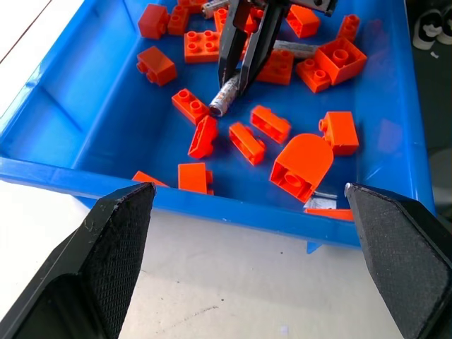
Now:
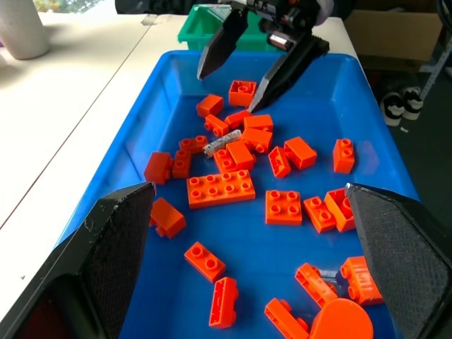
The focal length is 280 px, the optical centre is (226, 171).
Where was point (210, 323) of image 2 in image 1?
[189, 152]
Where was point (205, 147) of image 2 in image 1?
[204, 5]
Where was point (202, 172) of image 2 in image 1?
[199, 29]
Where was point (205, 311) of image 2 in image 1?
[186, 145]
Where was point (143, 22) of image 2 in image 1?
out of view
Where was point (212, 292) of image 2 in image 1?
[194, 131]
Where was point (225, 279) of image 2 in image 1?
[206, 117]
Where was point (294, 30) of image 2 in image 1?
out of view
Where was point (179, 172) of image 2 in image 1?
[174, 27]
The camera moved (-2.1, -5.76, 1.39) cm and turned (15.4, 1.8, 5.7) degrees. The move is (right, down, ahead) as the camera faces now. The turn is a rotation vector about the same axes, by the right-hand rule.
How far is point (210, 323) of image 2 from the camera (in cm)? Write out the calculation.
In image 1: (189, 152)
Lens distortion: small
Corrected for the turn = (189, 152) rotated by (-15.4, -1.8, -5.7) degrees = (181, 232)
Shift in y = 232 - 323 = -91 px
Pixels from centre = 232 - 171 = 61 px
Depth = (focal length × move down - pixels from centre × move ahead) / shift = (280 × (-5.76) - 61 × 1.39) / (-91) = (-1612.8 - 84.79) / (-91) = -1697.59 / (-91) = 18.7 cm
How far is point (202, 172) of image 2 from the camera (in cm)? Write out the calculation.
In image 1: (199, 29)
Lens distortion: small
Corrected for the turn = (199, 29) rotated by (-15.4, -1.8, -5.7) degrees = (184, 117)
Shift in y = 117 - 172 = -55 px
Pixels from centre = 117 - 171 = -54 px
Depth = (focal length × move down - pixels from centre × move ahead) / shift = (280 × (-5.76) - (-54) × 1.39) / (-55) = (-1612.8 - (-75.06)) / (-55) = -1537.74 / (-55) = 28.0 cm
